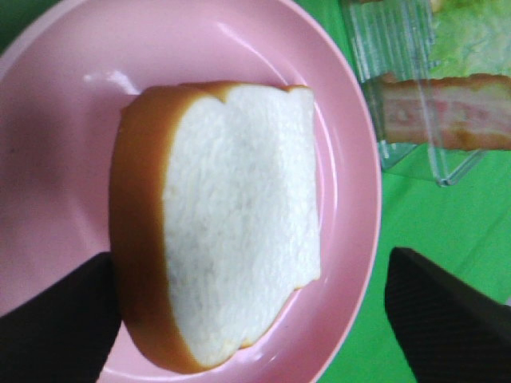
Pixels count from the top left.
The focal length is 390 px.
pre-approach fingertip alignment for the plate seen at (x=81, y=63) = 63mm to the left; 59mm up
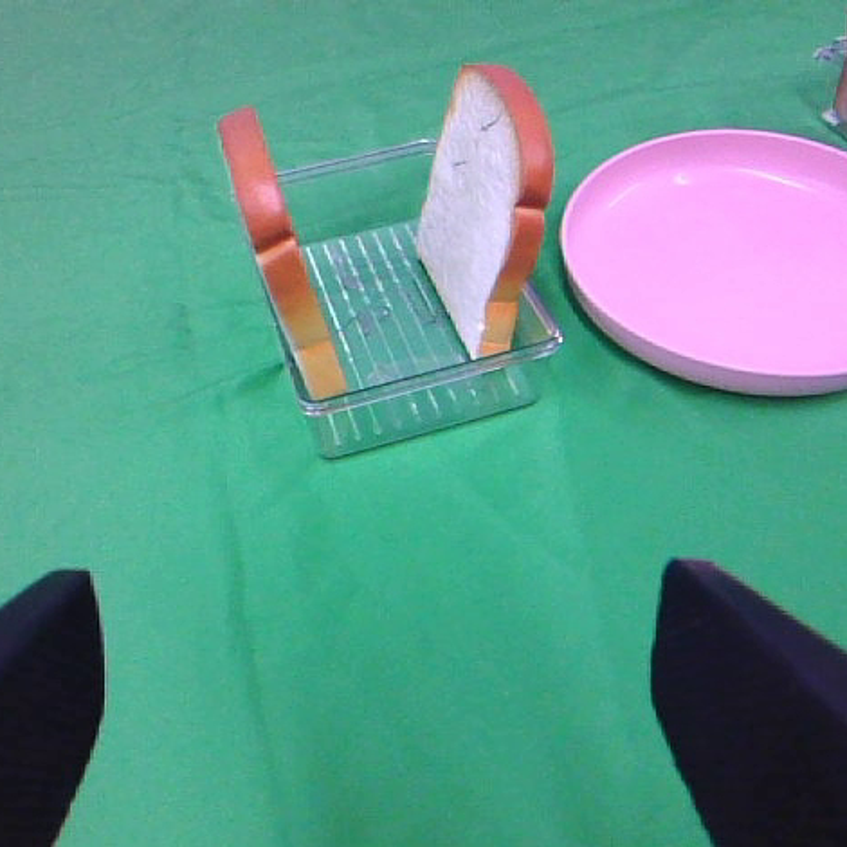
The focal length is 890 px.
pre-approach fingertip alignment for the bread seen at (x=492, y=172) = 62mm to the right; 19mm up
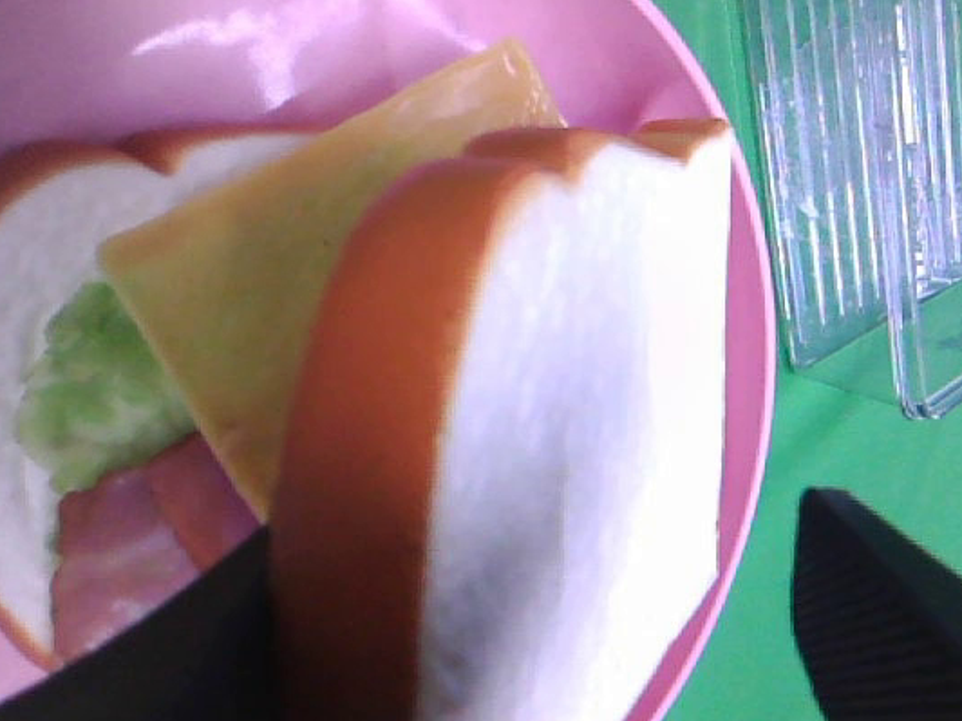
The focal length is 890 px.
pre-approach fingertip alignment for the plate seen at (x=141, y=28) = 71mm to the left; 65mm up
